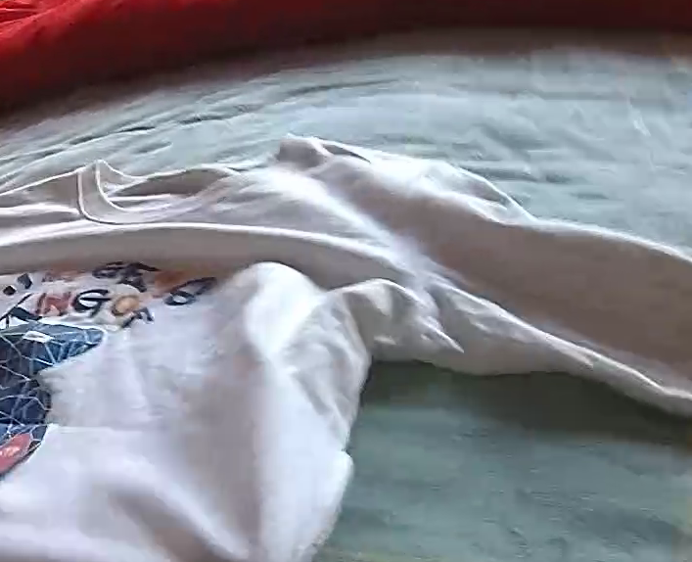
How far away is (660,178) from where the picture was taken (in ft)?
1.456

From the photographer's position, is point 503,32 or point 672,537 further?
point 503,32

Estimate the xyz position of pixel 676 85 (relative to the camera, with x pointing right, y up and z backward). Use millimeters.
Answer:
(290, 182, -586)

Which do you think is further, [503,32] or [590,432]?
[503,32]

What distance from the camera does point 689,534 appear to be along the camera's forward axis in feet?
0.744

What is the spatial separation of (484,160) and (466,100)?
0.117m

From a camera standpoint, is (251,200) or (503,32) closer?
(251,200)

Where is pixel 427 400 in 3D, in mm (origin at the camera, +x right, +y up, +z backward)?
(34, -49, -299)

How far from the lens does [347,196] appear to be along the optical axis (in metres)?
0.416

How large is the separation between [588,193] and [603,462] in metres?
0.220

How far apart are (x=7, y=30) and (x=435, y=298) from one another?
872mm

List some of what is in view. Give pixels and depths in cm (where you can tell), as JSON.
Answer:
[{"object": "white long-sleeved shirt", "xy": [139, 435]}, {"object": "bed", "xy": [637, 172], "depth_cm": 45.2}]

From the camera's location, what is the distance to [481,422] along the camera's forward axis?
0.936 feet

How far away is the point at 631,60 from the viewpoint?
647mm

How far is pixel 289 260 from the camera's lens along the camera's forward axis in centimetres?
37.1

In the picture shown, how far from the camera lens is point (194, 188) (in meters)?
0.492

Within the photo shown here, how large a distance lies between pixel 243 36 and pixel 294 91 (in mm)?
185

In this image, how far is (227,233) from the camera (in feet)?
1.292
